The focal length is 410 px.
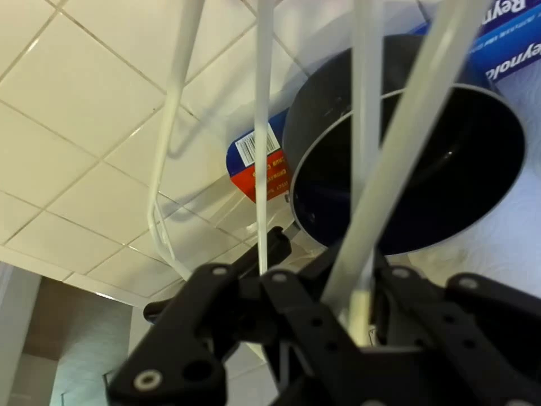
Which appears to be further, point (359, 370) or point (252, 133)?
point (252, 133)

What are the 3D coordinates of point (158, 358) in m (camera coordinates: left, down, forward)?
(0.025, 0.034, 0.091)

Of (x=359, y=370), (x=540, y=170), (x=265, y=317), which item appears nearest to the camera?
(x=359, y=370)

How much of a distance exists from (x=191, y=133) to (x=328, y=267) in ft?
1.083

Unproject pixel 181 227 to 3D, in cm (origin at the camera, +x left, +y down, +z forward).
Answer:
(11.9, 3.3, 55.3)

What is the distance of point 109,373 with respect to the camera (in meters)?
3.493

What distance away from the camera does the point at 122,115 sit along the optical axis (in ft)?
1.348

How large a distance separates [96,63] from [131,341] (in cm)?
71.0

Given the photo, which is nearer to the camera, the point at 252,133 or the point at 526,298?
the point at 526,298

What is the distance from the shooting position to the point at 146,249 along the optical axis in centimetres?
58.2

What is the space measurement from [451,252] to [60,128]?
397mm

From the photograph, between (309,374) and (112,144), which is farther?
(112,144)

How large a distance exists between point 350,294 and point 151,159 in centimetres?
37.9

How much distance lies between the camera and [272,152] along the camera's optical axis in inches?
15.88

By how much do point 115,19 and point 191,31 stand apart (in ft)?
0.199

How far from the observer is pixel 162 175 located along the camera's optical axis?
18.84 inches

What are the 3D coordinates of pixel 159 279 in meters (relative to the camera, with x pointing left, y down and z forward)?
(0.174, 0.120, 0.648)

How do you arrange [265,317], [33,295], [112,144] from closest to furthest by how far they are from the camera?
[265,317]
[112,144]
[33,295]

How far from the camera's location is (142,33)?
0.353 meters

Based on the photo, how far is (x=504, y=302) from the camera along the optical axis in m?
0.109

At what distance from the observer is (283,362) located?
0.111 meters

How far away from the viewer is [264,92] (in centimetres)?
39.6

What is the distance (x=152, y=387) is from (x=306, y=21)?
1.126ft
